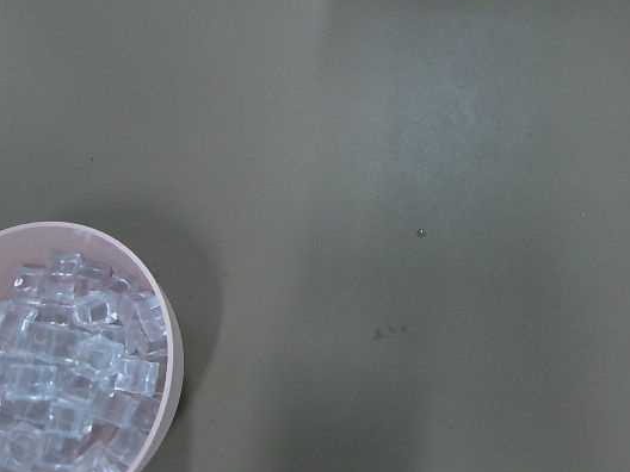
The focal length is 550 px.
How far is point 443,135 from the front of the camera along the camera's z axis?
46.5 cm

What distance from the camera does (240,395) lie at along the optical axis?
425 millimetres

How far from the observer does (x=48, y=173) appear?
509 mm

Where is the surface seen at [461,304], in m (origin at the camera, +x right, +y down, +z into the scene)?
(0.112, 0.052, 0.421)

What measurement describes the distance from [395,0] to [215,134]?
0.689 feet

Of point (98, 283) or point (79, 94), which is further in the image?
point (79, 94)

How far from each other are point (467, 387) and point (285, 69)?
316 millimetres

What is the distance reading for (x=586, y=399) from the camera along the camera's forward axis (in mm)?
389

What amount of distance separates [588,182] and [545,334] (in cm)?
12.8

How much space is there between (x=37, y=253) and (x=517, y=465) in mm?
377

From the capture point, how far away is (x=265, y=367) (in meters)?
0.429

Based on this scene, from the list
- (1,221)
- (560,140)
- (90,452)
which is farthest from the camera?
(1,221)

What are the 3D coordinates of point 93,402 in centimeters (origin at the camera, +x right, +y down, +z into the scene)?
(-14.9, 11.2, 37.6)

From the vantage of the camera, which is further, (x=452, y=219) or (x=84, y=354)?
(x=452, y=219)

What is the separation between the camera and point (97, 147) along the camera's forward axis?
0.510 meters

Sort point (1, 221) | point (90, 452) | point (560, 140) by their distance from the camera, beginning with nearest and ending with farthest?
point (90, 452), point (560, 140), point (1, 221)

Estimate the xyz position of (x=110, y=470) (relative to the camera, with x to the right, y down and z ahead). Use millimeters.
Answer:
(-133, 152, 362)

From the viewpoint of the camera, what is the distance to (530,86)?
46.7 centimetres

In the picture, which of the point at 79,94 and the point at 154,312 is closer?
the point at 154,312

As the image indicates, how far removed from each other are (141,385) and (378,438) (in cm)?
17.2

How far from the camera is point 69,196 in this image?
499 mm

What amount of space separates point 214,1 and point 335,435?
417 mm

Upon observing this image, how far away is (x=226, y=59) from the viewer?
0.519 m
